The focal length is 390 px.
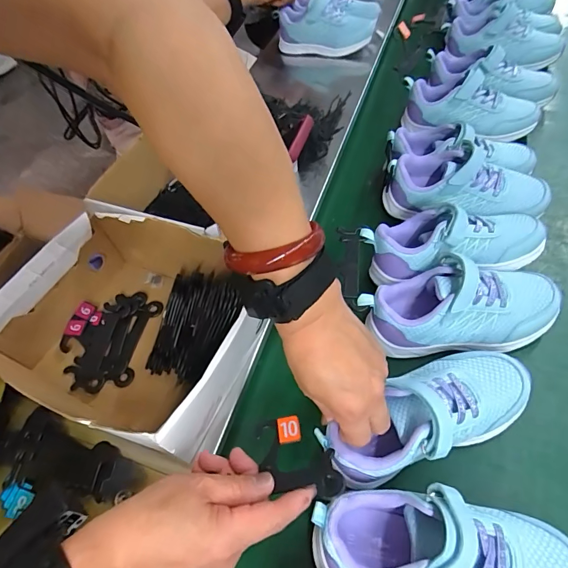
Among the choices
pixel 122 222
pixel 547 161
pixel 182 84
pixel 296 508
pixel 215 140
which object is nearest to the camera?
pixel 182 84

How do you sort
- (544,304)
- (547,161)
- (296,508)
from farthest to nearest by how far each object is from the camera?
(547,161), (544,304), (296,508)

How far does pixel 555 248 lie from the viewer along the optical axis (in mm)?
466

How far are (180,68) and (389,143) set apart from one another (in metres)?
0.411

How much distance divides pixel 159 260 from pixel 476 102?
48.6 cm

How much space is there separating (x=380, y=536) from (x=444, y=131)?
474 mm

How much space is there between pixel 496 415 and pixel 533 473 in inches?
2.72

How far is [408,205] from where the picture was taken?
1.591 feet

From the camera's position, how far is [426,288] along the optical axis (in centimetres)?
40.9

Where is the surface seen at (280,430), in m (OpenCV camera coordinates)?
(-0.003, 0.120, 0.323)

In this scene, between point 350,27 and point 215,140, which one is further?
point 350,27

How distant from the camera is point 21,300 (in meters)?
0.407

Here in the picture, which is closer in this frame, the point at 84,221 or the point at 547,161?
the point at 84,221

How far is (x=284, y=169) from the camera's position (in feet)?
0.787

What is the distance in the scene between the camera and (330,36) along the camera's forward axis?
28.63 inches

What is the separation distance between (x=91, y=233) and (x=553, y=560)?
0.514 m

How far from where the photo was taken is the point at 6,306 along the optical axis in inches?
15.50

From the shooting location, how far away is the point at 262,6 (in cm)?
75.1

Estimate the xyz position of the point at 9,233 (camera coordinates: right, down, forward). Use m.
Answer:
(-0.925, -0.169, 1.324)

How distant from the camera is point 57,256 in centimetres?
43.2

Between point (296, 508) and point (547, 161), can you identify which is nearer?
point (296, 508)

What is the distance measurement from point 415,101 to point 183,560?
2.047 feet

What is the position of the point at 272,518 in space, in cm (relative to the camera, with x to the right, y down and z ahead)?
(-0.7, 15.4, 25.8)
